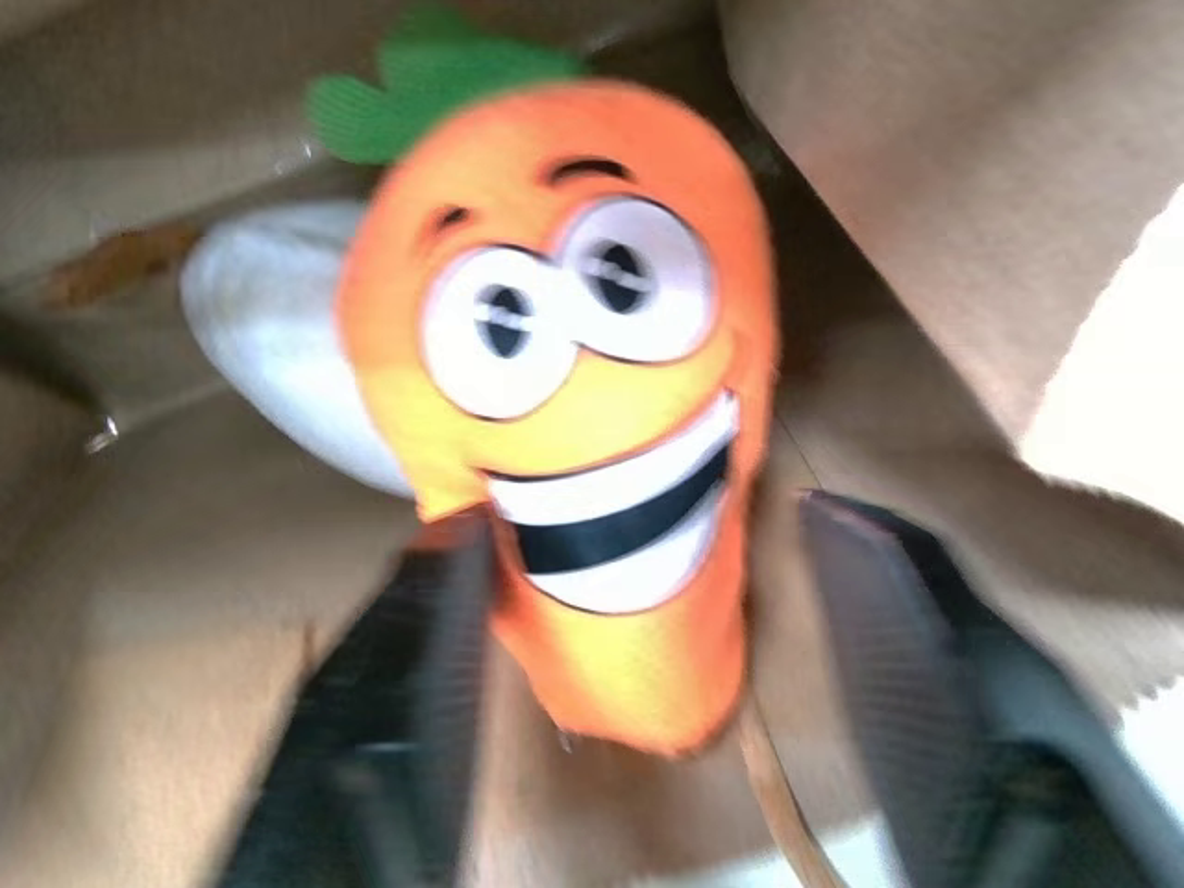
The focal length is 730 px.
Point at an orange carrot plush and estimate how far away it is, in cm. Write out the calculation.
Position in the image: (576, 409)
Edge pixels: (369, 408), (775, 357)
Apparent span = sqrt((775 - 369)^2 + (408 - 357)^2) = 409 px
True span ≈ 6.0 cm
Depth = focal length * true span / apparent span = 730 * 6.0 / 409 = 10.7 cm
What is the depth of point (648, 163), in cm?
10.0
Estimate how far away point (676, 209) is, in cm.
10.0
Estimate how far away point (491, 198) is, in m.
0.099
